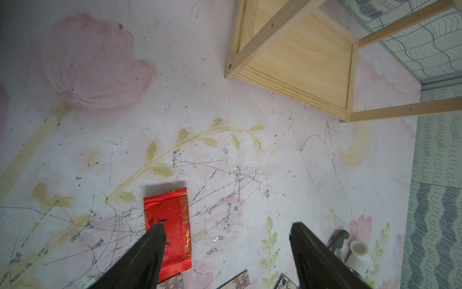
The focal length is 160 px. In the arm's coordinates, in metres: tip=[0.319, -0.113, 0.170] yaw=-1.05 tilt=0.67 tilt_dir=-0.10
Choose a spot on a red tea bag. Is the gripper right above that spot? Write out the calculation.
Red tea bag: at (175, 215)
Spot straight below the gripper: (184, 184)
Offset right in the picture ≈ -0.014 m
Offset up in the picture ≈ -0.034 m
Picture right, in the arm's axes = (cos(yaw), sin(yaw)) = (cos(-1.05), sin(-1.05)) = (0.498, -0.867)
Picture up, in the arm's axes = (-sin(yaw), cos(yaw)) = (0.867, 0.498)
Move = offset right × picture right + offset up × picture up = -0.014 × (0.498, -0.867) + (-0.034) × (0.867, 0.498) = (-0.036, -0.005) m
New position = tip + move = (0.319, -0.113) + (-0.036, -0.005) = (0.283, -0.118) m
Length of the move = √((-0.036)² + (-0.005)²) = 0.036 m
Lined up (within 0.02 m)? 0.036 ≥ 0.02, so no
